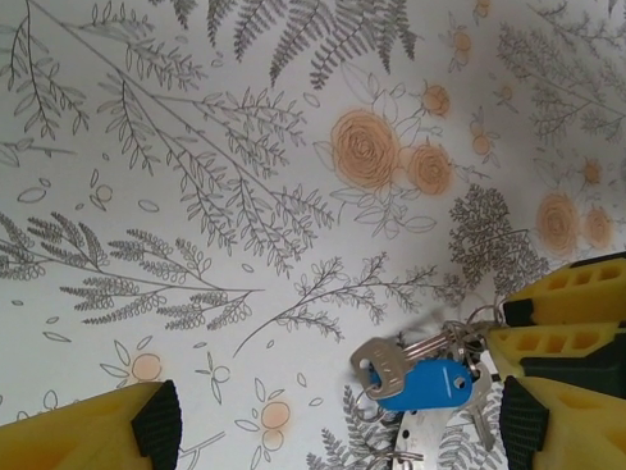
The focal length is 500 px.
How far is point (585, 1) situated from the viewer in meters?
0.34

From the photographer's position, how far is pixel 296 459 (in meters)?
0.22

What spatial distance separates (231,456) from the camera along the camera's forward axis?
0.20 m

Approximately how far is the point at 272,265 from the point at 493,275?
135mm

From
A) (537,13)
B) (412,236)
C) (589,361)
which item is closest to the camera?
(589,361)

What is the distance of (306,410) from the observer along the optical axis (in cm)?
22.0

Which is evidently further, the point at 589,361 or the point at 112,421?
the point at 589,361

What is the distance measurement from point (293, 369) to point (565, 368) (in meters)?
0.11

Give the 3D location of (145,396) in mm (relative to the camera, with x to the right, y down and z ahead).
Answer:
(-28, 27, 84)

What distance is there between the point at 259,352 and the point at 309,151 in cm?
9.2

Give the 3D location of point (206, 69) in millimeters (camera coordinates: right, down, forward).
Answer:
(-45, -70, 211)

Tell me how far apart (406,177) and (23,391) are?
0.19m

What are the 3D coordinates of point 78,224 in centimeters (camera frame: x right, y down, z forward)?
(-8.6, -0.4, 18.5)

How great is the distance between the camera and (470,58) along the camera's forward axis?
0.28 m

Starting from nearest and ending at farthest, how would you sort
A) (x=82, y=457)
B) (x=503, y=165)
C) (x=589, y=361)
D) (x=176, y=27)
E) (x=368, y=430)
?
(x=82, y=457) < (x=589, y=361) < (x=176, y=27) < (x=368, y=430) < (x=503, y=165)

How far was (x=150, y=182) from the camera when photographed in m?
0.20

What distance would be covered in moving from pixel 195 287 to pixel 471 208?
15.8cm

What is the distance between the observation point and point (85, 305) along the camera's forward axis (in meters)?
0.18

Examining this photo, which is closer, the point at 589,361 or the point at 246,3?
the point at 589,361

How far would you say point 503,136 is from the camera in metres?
0.29

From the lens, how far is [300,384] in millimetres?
220

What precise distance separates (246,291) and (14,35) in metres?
0.13

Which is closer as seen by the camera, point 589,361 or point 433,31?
point 589,361
